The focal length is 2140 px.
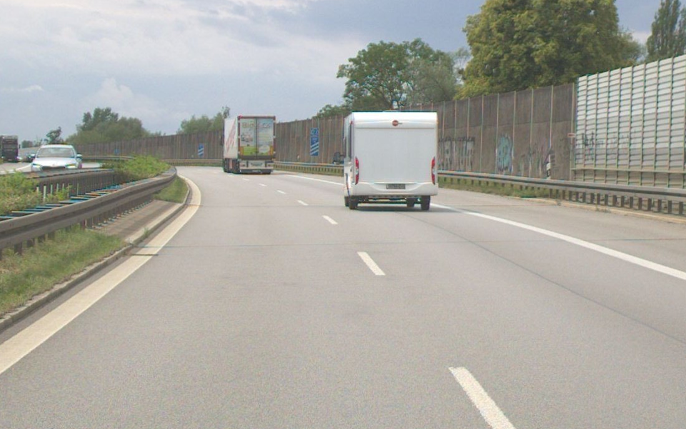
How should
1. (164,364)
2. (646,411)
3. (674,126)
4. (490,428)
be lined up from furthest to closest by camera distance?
(674,126)
(164,364)
(646,411)
(490,428)

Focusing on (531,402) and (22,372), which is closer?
(531,402)

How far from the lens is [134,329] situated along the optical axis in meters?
18.6

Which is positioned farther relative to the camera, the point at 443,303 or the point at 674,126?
the point at 674,126

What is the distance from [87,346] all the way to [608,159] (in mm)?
56786

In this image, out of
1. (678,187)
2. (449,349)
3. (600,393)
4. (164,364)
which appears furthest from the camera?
(678,187)

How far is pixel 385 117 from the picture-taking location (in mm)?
55861

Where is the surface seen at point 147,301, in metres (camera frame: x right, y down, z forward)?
(-2.04, 0.90, 22.29)

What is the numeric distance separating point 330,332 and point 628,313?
3876 millimetres

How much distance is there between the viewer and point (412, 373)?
15.3 meters

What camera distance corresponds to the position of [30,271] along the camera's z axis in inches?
917

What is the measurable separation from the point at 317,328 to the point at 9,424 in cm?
706

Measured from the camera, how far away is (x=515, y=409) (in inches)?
525

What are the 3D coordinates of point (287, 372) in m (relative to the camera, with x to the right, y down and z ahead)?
(-0.40, 1.12, 15.28)

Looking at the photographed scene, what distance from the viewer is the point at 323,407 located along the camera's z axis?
1328 cm

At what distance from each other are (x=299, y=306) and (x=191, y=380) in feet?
23.4

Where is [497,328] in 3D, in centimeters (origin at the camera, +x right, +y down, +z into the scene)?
(139, 101, 1926)

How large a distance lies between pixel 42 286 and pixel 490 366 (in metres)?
7.12

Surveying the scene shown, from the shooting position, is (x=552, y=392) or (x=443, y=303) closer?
(x=552, y=392)

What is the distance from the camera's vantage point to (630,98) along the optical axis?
2716 inches

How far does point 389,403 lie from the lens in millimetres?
13492

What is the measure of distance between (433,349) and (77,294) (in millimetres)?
6849

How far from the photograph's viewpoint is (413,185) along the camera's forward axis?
56019mm
